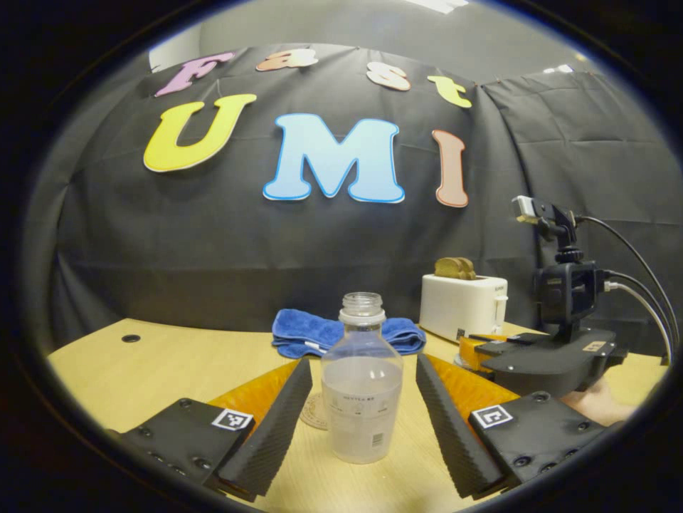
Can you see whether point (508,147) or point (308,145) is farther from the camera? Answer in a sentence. Ranking point (508,147) and point (308,145) by depth, the farther comes out as point (508,147).
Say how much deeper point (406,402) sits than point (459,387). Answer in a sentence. With point (459,387) set to zero depth, point (406,402) sits at 17 centimeters.
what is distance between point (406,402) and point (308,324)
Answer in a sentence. The segment joining point (406,402) and point (308,324) has a length of 31 centimeters.
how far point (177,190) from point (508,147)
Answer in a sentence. distance from point (177,190) to point (508,147) is roughly 126 centimeters
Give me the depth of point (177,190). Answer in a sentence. The camera sees point (177,190) at a depth of 49 centimeters.
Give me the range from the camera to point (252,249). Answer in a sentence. From the lens, point (252,249) is about 53 centimeters away.
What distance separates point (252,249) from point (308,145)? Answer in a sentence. A string stretched from point (252,249) to point (308,145) would measure 35 centimeters.
